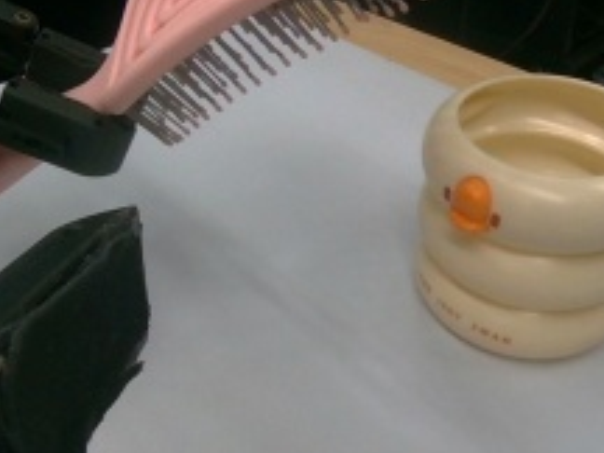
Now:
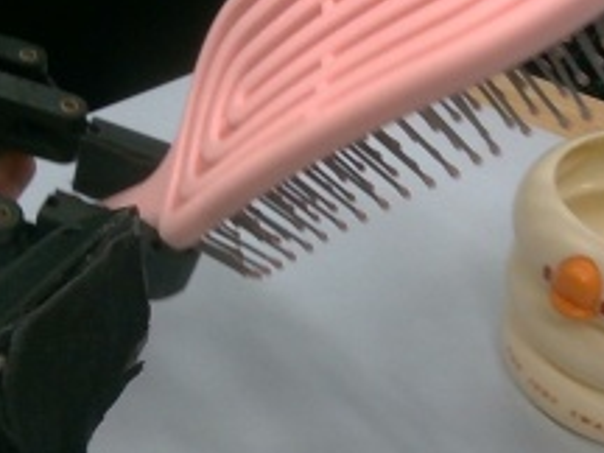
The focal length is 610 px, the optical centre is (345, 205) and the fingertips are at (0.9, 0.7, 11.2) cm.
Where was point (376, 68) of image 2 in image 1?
out of view
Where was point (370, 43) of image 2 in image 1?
out of view
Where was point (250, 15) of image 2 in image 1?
out of view
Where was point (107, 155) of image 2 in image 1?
[56, 57]
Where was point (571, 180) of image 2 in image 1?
[477, 123]
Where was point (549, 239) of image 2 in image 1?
[448, 163]
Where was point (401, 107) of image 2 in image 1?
out of view
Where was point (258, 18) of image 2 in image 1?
out of view
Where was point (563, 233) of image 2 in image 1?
[460, 157]
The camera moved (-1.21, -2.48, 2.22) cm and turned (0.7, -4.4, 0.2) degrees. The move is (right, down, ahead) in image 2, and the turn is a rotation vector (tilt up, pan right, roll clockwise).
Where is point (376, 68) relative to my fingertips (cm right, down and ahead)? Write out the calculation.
Match in image 1: out of view, so can't triangulate
Depth by eye ≈ 9.8 cm
Right of the camera = (x − centre x) × depth ÷ focal length = (376 − 345) × 9.8 ÷ 610 = 0.5 cm
Down from the camera = (y − centre y) × depth ÷ focal length = (68 − 205) × 9.8 ÷ 610 = -2.2 cm
Offset = (right, down, depth) − fingertips = (0.5, -2.2, 9.8) − (0.9, 0.7, 11.2) = (-0.4, -2.9, -1.4) cm
Between the fingers? no
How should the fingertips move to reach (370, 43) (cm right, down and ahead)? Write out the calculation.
Match in image 1: out of view, so can't triangulate
Depth by eye ≈ 10.4 cm
Right of the camera = (x − centre x) × depth ÷ focal length = (370 − 345) × 10.4 ÷ 610 = 0.4 cm
Down from the camera = (y − centre y) × depth ÷ focal length = (43 − 205) × 10.4 ÷ 610 = -2.8 cm
Offset = (right, down, depth) − fingertips = (0.4, -2.8, 10.4) − (0.9, 0.7, 11.2) = (-0.5, -3.5, -0.8) cm
Between the fingers? no
